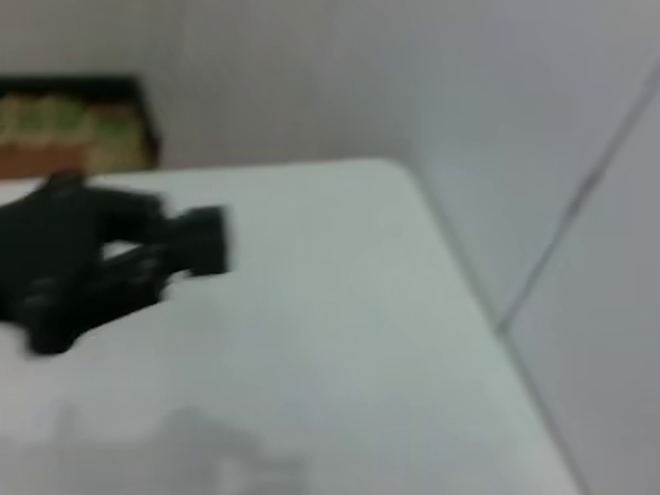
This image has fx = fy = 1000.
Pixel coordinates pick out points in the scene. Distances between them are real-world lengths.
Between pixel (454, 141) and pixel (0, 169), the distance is 107.0 centimeters.
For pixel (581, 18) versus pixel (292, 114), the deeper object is pixel (292, 114).
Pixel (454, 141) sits 75.8 centimeters from the camera.
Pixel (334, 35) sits 94.0 centimeters from the camera.
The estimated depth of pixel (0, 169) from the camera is 163.6 centimeters.
